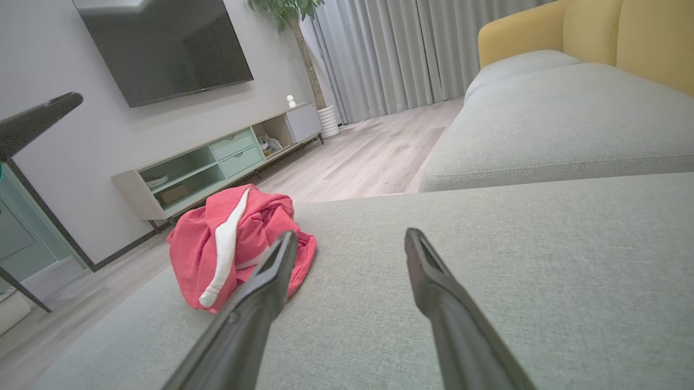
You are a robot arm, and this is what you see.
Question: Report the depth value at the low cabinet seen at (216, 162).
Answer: Roughly 2.07 metres.

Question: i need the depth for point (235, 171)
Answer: Roughly 2.21 metres.

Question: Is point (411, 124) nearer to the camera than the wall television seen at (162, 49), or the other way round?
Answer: The wall television seen at (162, 49).

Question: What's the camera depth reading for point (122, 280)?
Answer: Roughly 1.49 metres.

